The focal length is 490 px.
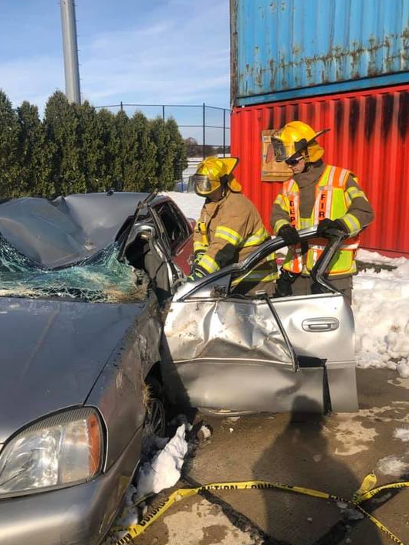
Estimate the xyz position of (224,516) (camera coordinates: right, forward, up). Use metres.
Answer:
(0.10, 2.38, -1.19)

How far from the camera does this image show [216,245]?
320cm

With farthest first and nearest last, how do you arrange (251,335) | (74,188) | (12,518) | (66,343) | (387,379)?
(74,188), (387,379), (251,335), (66,343), (12,518)

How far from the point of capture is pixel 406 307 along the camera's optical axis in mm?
4718

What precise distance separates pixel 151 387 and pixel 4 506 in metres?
1.09

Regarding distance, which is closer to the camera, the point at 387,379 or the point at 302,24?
the point at 387,379

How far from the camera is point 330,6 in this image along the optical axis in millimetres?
6766

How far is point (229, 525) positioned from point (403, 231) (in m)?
5.19

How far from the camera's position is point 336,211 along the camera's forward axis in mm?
3351

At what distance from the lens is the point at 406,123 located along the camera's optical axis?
20.6ft

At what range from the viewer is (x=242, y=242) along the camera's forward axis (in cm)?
341

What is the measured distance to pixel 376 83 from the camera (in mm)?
6510

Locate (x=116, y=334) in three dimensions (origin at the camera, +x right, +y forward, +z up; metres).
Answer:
(-0.40, 2.20, -0.28)

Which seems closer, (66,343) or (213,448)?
(66,343)

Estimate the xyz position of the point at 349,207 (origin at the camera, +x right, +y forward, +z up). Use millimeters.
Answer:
(977, 3277, 439)

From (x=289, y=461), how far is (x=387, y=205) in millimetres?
4719

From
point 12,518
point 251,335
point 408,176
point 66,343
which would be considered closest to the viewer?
point 12,518

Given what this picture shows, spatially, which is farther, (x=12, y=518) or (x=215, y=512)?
(x=215, y=512)

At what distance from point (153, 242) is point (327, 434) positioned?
1666 mm

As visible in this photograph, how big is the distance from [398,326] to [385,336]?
0.15m

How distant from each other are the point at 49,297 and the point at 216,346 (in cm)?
94

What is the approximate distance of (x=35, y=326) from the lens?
2.19m

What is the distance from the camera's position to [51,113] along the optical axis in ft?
46.3
